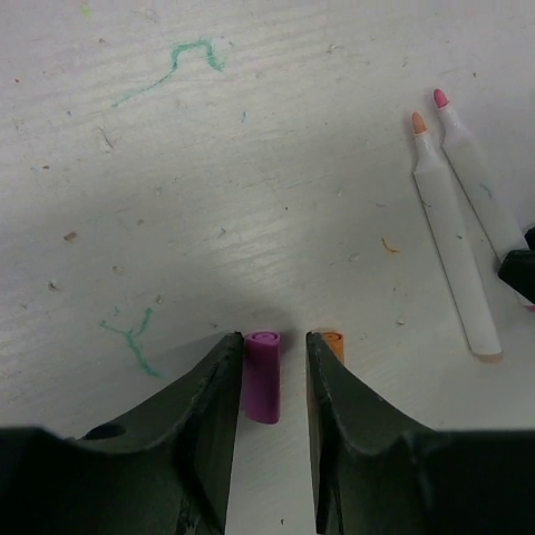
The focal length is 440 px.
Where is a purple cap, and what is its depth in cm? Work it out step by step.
Pixel: (260, 368)
Opposite edges: (260, 331), (260, 421)
Size in pixels = 421 - 331 = 90 px
Physical size: about 3.2 cm
Depth = focal length * physical size / size in pixels = 440 * 3.2 / 90 = 15.6 cm
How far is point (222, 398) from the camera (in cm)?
10.4
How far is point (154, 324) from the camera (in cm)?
14.0
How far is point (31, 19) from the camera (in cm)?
11.2
